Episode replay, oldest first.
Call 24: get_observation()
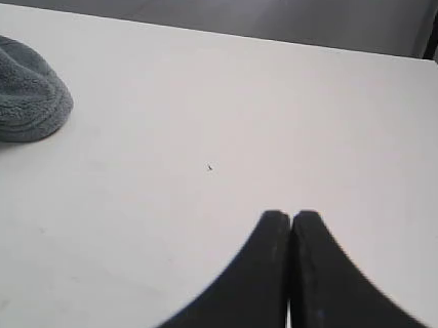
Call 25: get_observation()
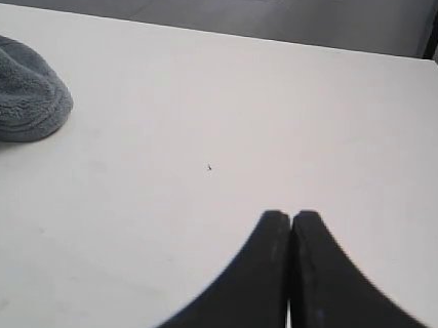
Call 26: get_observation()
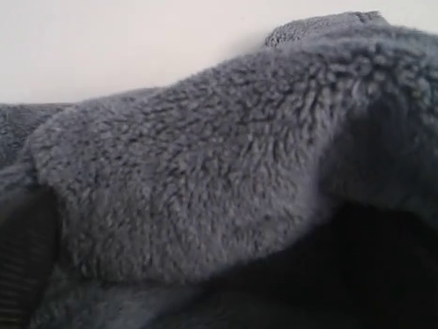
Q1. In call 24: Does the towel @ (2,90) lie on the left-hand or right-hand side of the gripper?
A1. Left.

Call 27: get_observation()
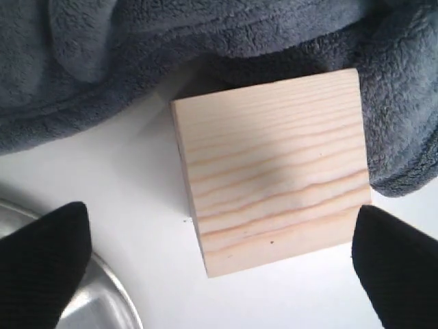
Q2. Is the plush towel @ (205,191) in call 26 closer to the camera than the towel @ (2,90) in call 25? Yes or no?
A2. Yes.

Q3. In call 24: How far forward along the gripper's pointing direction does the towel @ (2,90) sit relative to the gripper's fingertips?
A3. Approx. 29.3 centimeters.

